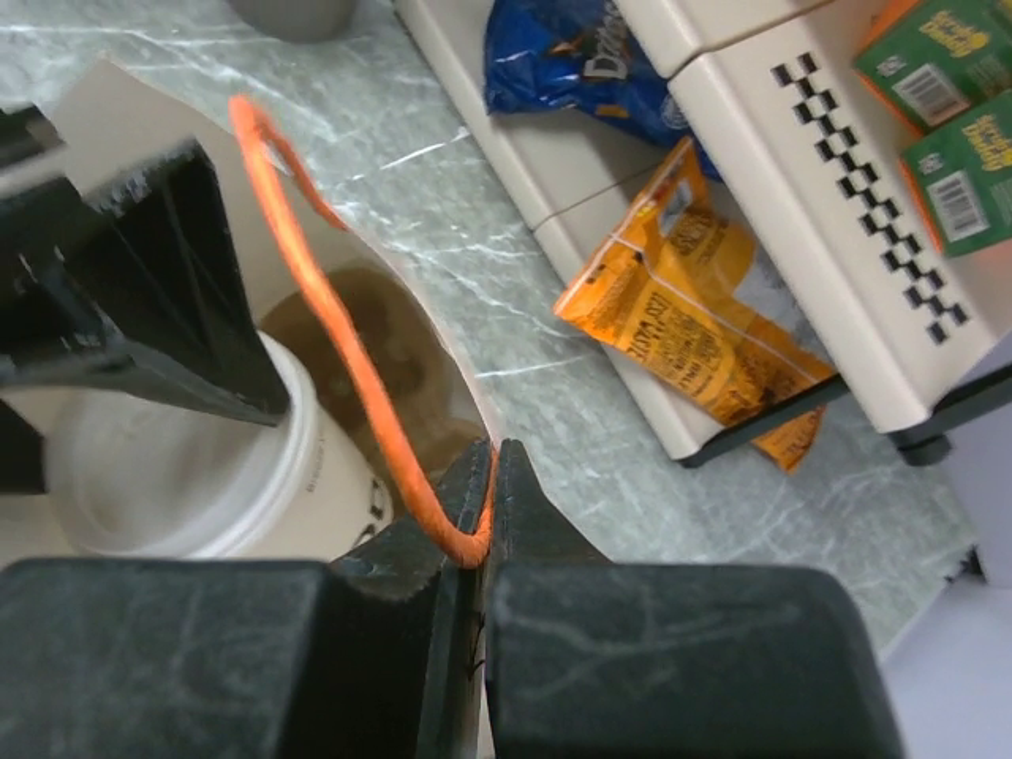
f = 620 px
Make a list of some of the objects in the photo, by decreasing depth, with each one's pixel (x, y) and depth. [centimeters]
- orange snack bag: [666, 286]; 50.5 cm
- blue snack bag: [541, 54]; 48.0 cm
- green box: [932, 62]; 34.5 cm
- white storage rack: [770, 89]; 34.4 cm
- green box: [960, 174]; 34.2 cm

